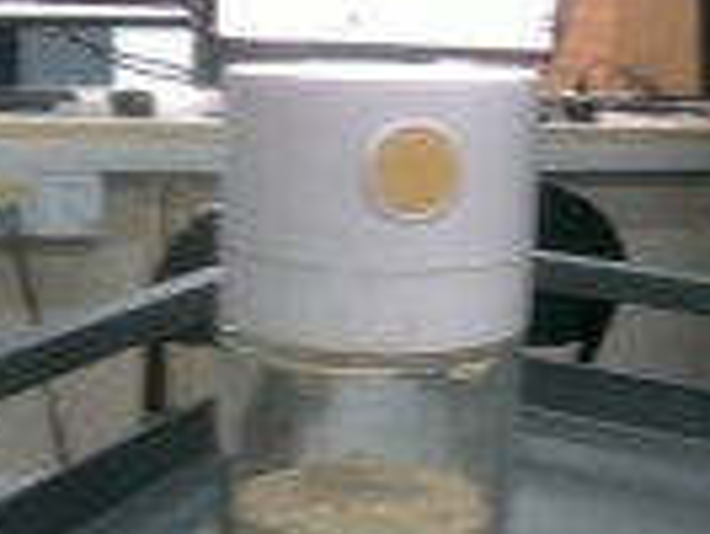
**Question:** I need to know which is nearer the camera, point (691, 301) or the tall jar at (371, 381).
**Answer:** The tall jar at (371, 381) is closer.

**Question:** Compute the depth of point (557, 376) in camera coordinates.
**Answer:** It's roughly 43.4 centimeters from the lens.

**Question:** Between point (152, 109) and point (397, 189), what's closest to the camera?
**Answer:** Point (397, 189) is closer to the camera.

**Question:** distance from camera to point (189, 109)?
**Answer:** It's about 170.0 centimeters away.

